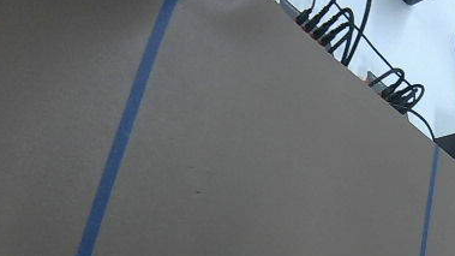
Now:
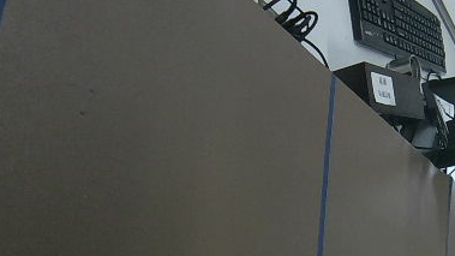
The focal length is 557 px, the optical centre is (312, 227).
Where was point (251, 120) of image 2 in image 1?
[352, 194]
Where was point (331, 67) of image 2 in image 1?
[437, 134]
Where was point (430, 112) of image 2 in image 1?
out of view
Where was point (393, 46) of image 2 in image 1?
out of view
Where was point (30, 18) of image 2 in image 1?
[161, 110]
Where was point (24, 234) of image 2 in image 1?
out of view
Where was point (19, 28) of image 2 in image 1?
[151, 119]
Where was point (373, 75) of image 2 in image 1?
out of view
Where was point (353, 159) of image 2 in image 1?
[454, 229]
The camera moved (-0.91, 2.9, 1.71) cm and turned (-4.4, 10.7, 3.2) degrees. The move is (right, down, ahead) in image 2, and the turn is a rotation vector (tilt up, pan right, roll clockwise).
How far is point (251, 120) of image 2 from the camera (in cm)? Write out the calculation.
Same point in image 1: (352, 194)
Lens distortion: small
Corrected for the turn = (352, 194) rotated by (4.4, -10.7, -3.2) degrees = (244, 151)
Parallax in y = 151 - 120 = 31 px
Pixels from centre = 151 - 227 = -76 px
Depth = (focal length * move down - pixels from centre * move ahead) / parallax = (557 * 2.9 - (-76) * 1.71) / 31 = (1615.3 - (-129.96)) / 31 = 1745.26 / 31 = 56.3 cm
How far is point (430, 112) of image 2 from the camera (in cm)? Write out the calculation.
Same point in image 1: out of view, so can't triangulate
Depth ~ 115.2 cm
